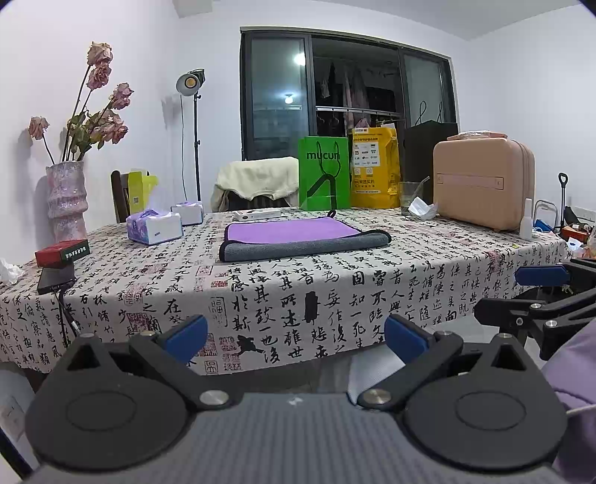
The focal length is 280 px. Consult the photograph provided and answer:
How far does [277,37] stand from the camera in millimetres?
2108

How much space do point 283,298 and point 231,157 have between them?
209.0 cm

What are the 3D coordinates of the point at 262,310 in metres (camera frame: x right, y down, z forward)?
(-0.045, 0.081, 0.350)

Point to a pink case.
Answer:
[482,182]

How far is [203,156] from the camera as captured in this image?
2.11 meters

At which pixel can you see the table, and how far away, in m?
(335, 290), 0.363 m

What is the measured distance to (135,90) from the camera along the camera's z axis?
3.879ft

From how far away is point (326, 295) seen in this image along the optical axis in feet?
1.18

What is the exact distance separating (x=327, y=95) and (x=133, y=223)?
3534 mm

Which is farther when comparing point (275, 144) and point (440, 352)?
point (275, 144)

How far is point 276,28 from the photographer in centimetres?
201.9

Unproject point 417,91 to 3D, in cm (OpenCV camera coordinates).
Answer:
(133.9, -173.5, 251.9)

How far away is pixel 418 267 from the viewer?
0.39 m

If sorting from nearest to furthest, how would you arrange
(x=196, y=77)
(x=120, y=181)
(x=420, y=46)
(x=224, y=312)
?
(x=224, y=312) → (x=120, y=181) → (x=196, y=77) → (x=420, y=46)

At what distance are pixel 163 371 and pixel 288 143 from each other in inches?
101.89

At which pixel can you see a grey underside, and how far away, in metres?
(299, 249), 0.457 metres

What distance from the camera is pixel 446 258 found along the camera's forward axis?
1.322 ft

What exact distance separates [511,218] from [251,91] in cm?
235.7

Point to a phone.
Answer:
(54,278)

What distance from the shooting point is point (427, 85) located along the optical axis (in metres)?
2.52

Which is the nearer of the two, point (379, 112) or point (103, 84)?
point (103, 84)

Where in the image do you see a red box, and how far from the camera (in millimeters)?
(62, 252), 430 millimeters
